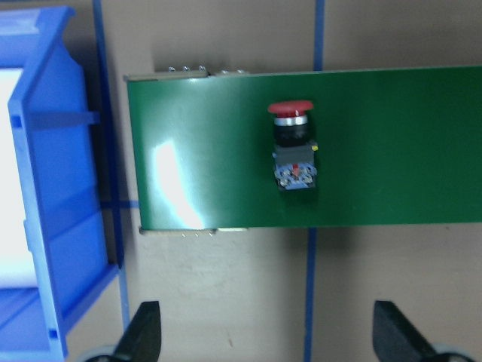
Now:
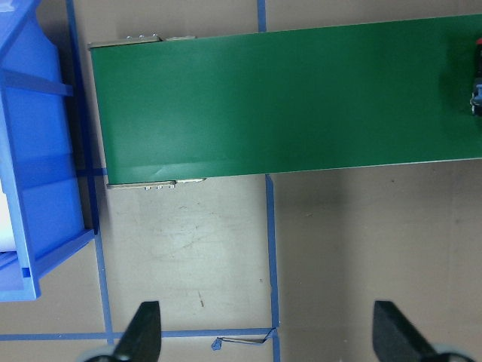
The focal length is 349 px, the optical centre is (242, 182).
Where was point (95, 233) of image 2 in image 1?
[119, 268]
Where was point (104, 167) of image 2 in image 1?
[131, 199]
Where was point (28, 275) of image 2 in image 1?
[55, 336]
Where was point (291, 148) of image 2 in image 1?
[347, 202]
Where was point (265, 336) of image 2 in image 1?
out of view
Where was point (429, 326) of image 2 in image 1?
out of view
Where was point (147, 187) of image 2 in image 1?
[184, 235]
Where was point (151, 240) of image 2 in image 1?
[180, 277]
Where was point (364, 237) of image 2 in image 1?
[409, 285]
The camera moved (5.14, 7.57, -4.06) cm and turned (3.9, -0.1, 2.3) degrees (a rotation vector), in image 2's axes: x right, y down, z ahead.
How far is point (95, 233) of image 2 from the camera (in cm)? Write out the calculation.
In image 1: (119, 268)
Lens distortion: small
Without the rotation = (119, 268) rotated by (-3.9, 0.1, -2.3) degrees = (121, 299)
Parallax in y = 299 − 233 = 66 px
Pixels from centre = 299 − 182 = 117 px
Depth = (focal length × move down − pixels from centre × move ahead) ÷ parallax = (349 × 7.57 − 117 × (-4.06)) ÷ 66 = (2641.93 − (-475.02)) ÷ 66 = 3116.95 ÷ 66 = 47.2 cm
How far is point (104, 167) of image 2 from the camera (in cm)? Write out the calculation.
In image 1: (131, 199)
Lens distortion: small
Without the rotation = (131, 199) rotated by (-3.9, 0.1, -2.3) degrees = (132, 227)
Parallax in y = 227 − 167 = 60 px
Pixels from centre = 227 − 182 = 45 px
Depth = (focal length × move down − pixels from centre × move ahead) ÷ parallax = (349 × 7.57 − 45 × (-4.06)) ÷ 60 = (2641.93 − (-182.7)) ÷ 60 = 2824.63 ÷ 60 = 47.1 cm
